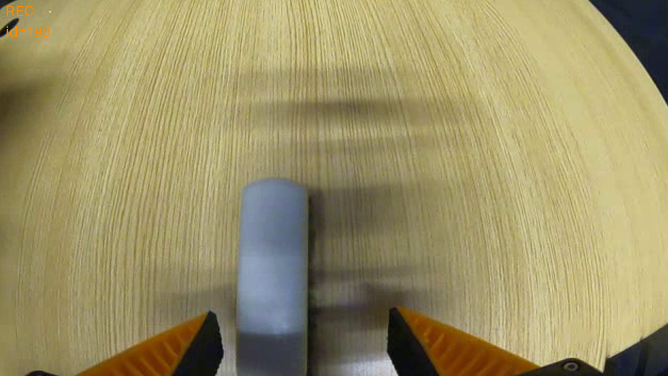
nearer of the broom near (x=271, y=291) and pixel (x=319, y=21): The broom near (x=271, y=291).
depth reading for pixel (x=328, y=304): 7.5 inches.
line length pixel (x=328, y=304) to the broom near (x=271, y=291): 1.9 inches.
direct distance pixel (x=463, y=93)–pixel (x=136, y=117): 10.5 inches.
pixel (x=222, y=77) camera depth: 9.9 inches.
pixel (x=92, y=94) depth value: 9.5 inches.
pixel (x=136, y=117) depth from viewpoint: 9.1 inches.
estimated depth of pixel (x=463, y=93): 10.1 inches.
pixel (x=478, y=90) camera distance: 10.1 inches.
